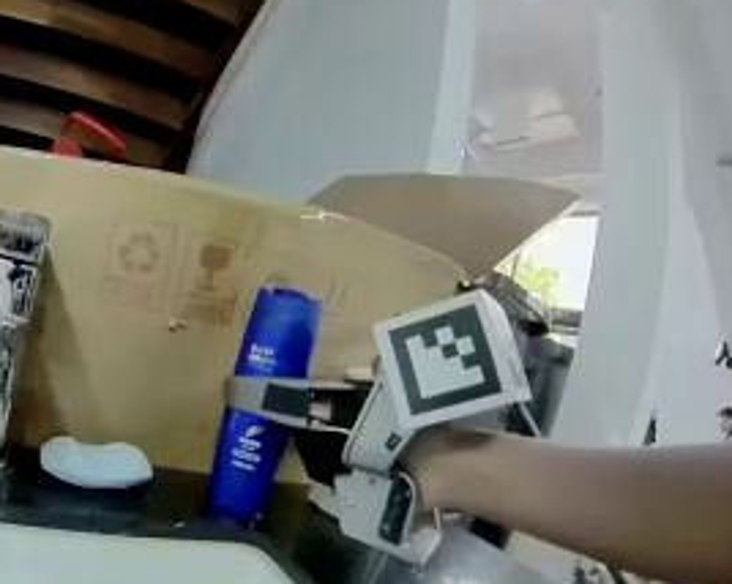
### Is the spot at pixel column 419, row 146 less than 400 mm away from where the picture was taken?
no

### Which one is less deep in the scene, the spot at pixel column 178, row 154 or the spot at pixel column 348, row 137?
the spot at pixel column 348, row 137

### Say how far the spot at pixel column 58, row 492 is from the spot at pixel column 375, row 492. No need to be exact.
around 215 mm

### closer one? the spot at pixel column 252, row 383 / the spot at pixel column 225, row 274
the spot at pixel column 252, row 383

### Please report the distance between the lens and the spot at pixel column 375, row 492. No need to be exact.
around 250 mm

